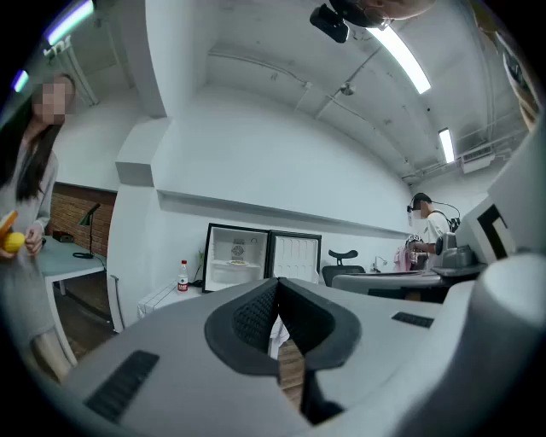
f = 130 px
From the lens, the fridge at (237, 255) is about 0.97 meters away.
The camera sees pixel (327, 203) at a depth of 1.40 meters.
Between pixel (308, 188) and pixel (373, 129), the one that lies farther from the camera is pixel (373, 129).
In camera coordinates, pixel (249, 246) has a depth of 1.01 meters.
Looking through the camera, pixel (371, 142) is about 1.92 meters away.
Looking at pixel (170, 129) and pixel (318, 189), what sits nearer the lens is pixel (170, 129).
